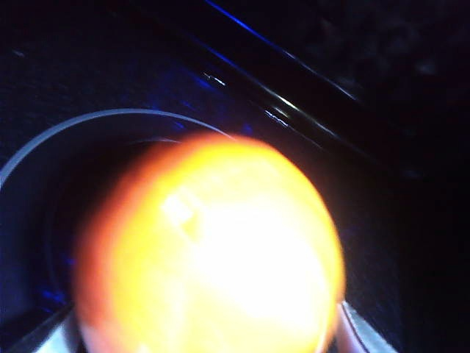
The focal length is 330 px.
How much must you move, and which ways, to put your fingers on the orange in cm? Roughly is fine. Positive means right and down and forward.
[0, -2, 0]
